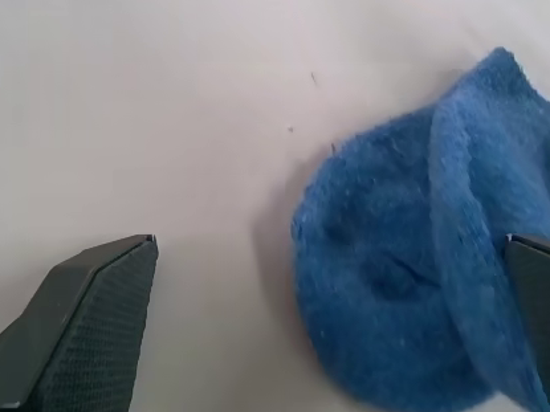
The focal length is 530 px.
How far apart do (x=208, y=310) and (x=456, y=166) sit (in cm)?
6.5

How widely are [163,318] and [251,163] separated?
0.045 meters

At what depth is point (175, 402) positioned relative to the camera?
9.1 centimetres

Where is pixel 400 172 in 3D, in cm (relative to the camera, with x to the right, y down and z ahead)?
(3.4, -0.9, 14.1)

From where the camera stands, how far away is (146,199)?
108 mm

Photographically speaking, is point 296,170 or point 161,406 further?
point 296,170

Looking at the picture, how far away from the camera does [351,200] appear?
131 millimetres

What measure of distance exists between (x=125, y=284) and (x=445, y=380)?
75 mm

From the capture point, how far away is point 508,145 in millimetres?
146

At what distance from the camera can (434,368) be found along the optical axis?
4.54 inches

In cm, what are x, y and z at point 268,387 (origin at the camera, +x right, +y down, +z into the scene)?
(-0.1, 3.5, 10.1)

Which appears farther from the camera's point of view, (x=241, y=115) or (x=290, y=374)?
(x=241, y=115)

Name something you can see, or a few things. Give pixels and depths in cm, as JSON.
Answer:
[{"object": "sock", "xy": [455, 265], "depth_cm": 10.8}]

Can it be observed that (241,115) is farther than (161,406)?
Yes

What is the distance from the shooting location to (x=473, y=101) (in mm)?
150

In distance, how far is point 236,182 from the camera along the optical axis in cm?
12.1

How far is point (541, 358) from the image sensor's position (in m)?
0.084
